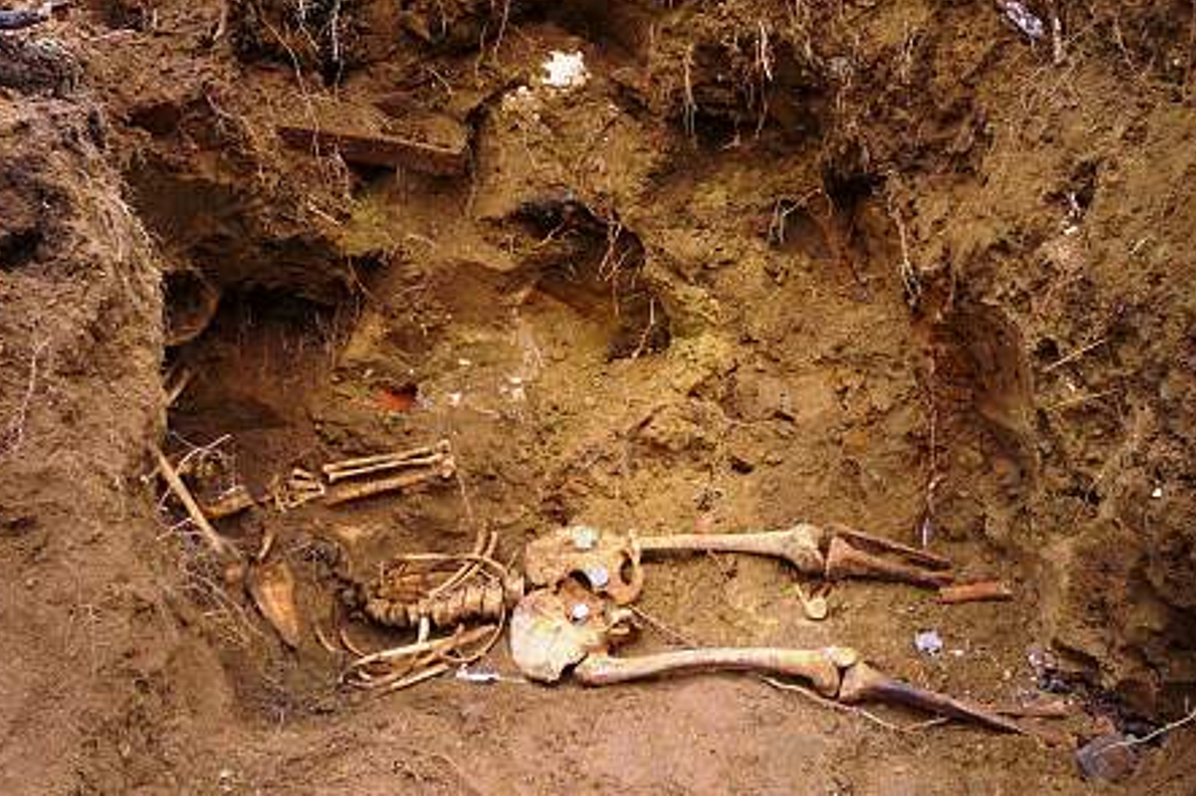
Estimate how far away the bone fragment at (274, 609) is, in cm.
390.0
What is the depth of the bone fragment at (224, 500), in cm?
405.1
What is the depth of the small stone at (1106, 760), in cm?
336.3
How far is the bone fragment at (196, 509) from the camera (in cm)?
381.1
